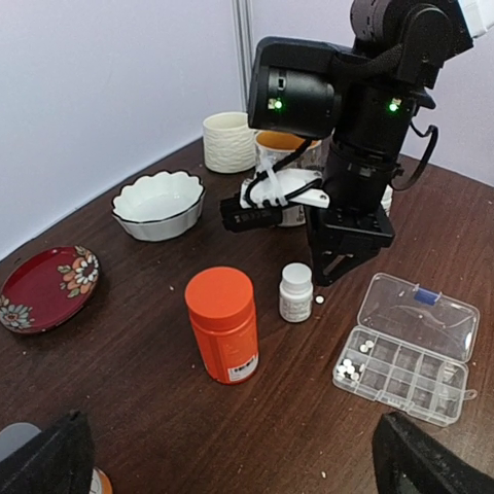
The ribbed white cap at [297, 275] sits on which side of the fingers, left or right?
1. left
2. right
2

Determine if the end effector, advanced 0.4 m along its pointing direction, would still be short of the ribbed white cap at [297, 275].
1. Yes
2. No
2

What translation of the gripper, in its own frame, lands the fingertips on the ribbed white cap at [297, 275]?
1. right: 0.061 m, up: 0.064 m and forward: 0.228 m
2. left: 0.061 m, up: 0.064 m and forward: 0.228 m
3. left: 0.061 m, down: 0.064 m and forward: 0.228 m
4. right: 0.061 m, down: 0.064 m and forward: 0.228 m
4

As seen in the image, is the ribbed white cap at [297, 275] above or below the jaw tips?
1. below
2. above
2

